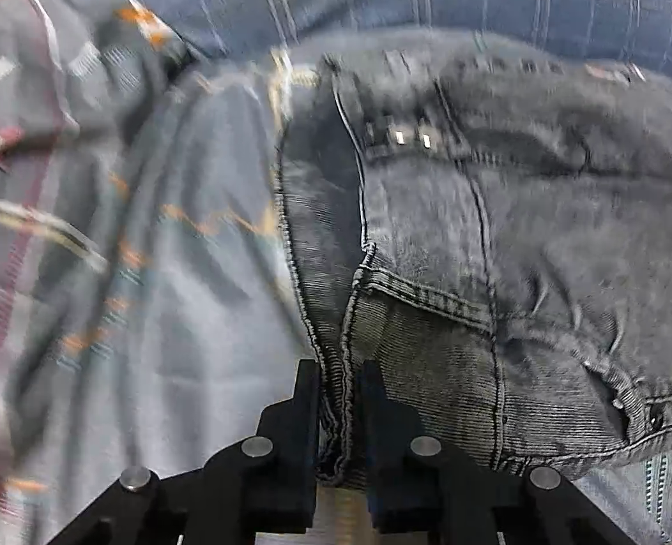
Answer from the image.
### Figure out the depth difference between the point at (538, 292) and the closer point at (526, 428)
Around 33 millimetres

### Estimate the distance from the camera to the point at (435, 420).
Around 160 millimetres

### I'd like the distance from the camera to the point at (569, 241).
Around 202 millimetres

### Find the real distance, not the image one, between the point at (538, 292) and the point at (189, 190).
Around 203 millimetres

